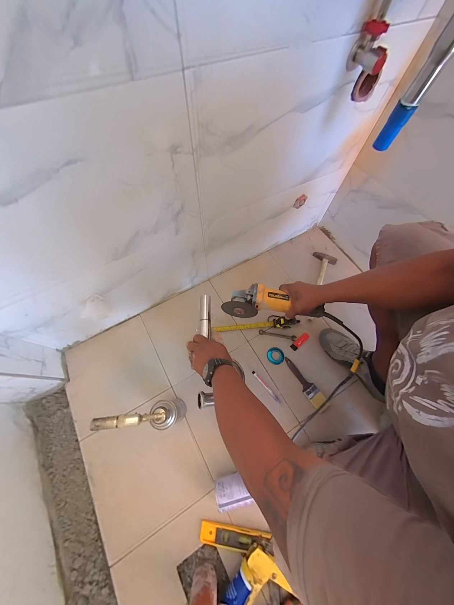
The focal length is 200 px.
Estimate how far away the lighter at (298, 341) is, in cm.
73.5
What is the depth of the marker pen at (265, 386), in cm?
66.8
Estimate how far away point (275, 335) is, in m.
0.746
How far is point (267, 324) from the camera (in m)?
0.707
